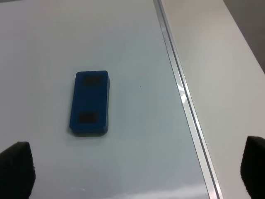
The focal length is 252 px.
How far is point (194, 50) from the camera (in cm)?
49.9
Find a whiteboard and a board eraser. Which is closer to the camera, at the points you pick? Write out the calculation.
Whiteboard: pixel (50, 46), depth ≈ 50.8 cm
Board eraser: pixel (89, 102), depth ≈ 39.7 cm
Comparison: 39.7 < 50.8
Closer to the camera: board eraser
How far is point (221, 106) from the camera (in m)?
0.42
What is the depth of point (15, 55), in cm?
49.2
